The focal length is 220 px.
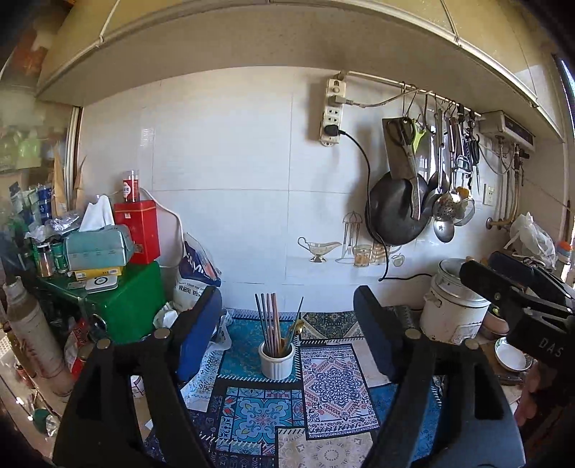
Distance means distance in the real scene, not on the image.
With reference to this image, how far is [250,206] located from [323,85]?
1.407 feet

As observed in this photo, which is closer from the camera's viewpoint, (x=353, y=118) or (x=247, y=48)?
(x=247, y=48)

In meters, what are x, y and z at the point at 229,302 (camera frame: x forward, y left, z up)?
(0.713, 0.201, -0.241)

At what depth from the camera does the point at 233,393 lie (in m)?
0.44

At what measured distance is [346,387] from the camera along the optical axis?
1.530 feet

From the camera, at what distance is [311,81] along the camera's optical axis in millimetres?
541

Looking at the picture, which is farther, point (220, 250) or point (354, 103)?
point (220, 250)

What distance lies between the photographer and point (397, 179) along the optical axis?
1.782 ft

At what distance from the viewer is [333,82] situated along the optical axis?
50.7cm

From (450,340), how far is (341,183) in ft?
2.05

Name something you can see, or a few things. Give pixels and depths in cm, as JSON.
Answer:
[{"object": "white ribbed cup", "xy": [277, 364], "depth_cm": 47.2}, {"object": "chopsticks", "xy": [270, 324], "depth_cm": 55.4}]

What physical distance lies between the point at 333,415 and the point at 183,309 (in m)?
0.52

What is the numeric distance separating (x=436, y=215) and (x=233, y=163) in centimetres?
64.4

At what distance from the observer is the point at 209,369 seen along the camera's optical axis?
50.6 cm

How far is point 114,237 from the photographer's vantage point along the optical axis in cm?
44.8

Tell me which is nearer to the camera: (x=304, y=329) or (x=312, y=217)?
(x=312, y=217)

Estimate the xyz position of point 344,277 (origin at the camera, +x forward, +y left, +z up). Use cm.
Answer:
(69.7, -18.7, -14.6)

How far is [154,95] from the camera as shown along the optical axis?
1.748 ft
